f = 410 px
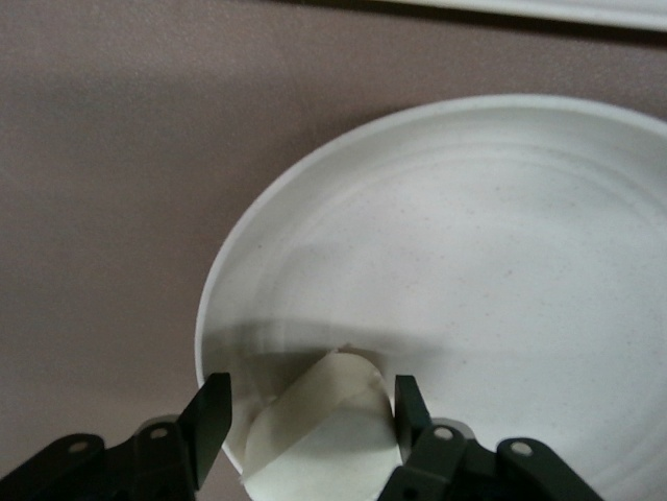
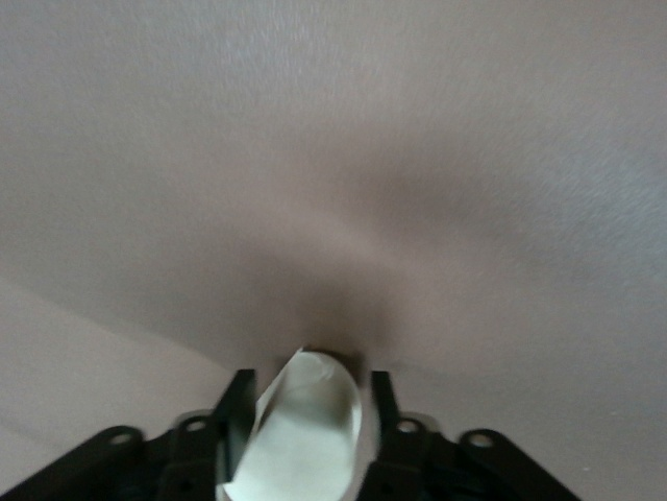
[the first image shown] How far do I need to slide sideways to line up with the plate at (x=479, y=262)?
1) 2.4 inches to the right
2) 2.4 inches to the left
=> 1
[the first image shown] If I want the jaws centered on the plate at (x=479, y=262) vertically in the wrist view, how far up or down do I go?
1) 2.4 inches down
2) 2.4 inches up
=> 2
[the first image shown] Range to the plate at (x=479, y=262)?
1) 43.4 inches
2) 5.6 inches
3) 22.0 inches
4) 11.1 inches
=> 2
